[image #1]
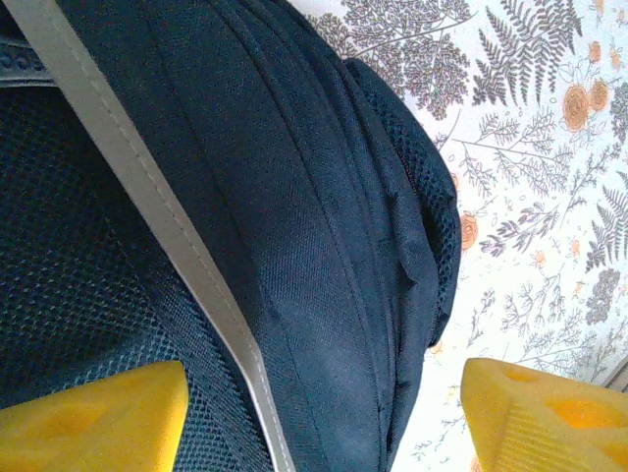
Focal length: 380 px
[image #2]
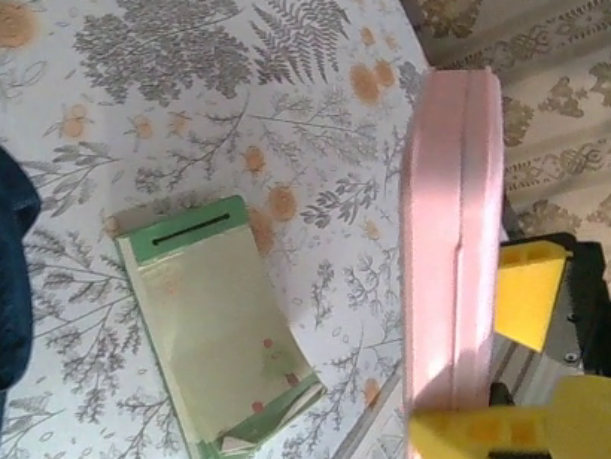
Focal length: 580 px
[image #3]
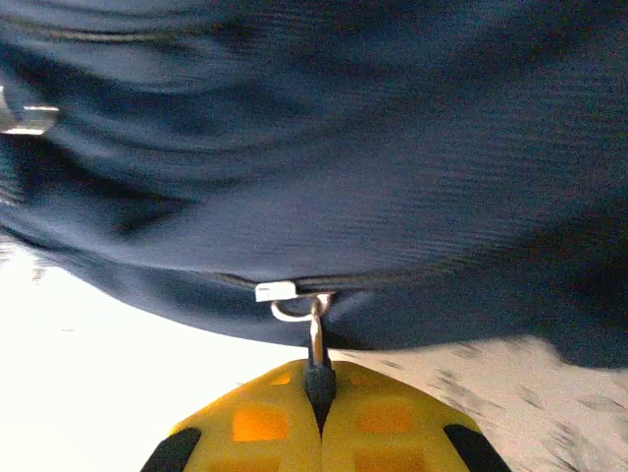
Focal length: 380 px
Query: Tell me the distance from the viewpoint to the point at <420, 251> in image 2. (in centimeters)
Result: 19.1 centimetres
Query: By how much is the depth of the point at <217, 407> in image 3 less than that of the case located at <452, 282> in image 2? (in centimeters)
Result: 12.5 centimetres
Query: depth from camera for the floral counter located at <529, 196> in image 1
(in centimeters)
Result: 32.5 centimetres
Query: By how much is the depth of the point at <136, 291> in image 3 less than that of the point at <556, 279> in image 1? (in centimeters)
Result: 24.5 centimetres
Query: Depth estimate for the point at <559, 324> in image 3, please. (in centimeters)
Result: 9.7 centimetres
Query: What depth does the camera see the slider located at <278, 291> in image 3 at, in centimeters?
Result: 10.2 centimetres
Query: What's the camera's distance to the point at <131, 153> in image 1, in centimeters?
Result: 8.7 centimetres
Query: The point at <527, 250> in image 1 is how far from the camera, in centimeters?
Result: 33.1 centimetres
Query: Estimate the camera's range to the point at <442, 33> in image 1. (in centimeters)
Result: 25.8 centimetres
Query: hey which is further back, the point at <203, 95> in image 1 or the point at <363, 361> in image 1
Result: the point at <363, 361> in image 1
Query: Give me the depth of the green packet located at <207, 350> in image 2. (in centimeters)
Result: 34.1 centimetres
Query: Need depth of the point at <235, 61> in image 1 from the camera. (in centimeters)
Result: 10.3 centimetres
